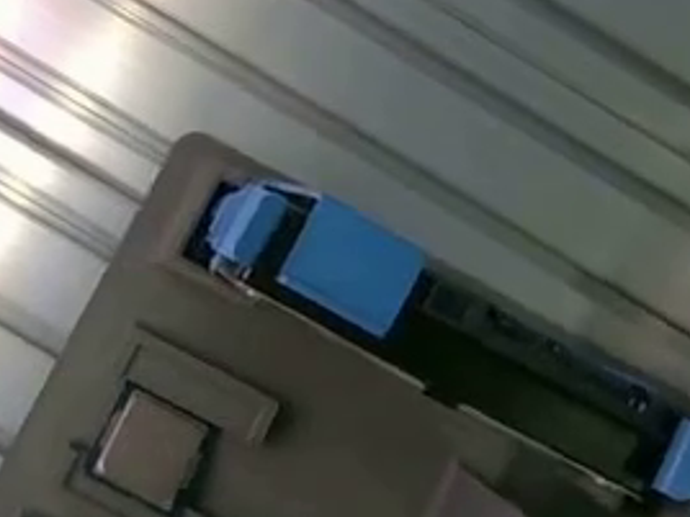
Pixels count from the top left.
which one is more distant the disk located at column 335, row 263 or the spot at pixel column 673, row 24 spot at pixel column 673, row 24
Any idea how far the holder located at column 346, row 456 is from the disk located at column 335, row 263, in cm? 17.3
whether the holder located at column 346, row 456 is farther from the viewer than the spot at pixel column 325, row 315
Answer yes or no. Yes
Next, the distance between the spot at pixel column 245, row 3 and the spot at pixel column 325, row 315. I need it in cm. 18.8
Estimate how far from the lens the spot at pixel column 634, row 181 is. I need it in cm. 40.0
I need to know if the spot at pixel column 109, row 140 is closer than 89 centimetres to the camera. Answer yes or no. Yes
What's the distance to the spot at pixel column 518, row 407 from the camera position, in cm? 23.0
Could you estimate how far the spot at pixel column 245, row 3 is from the camera, in cm? 37.0
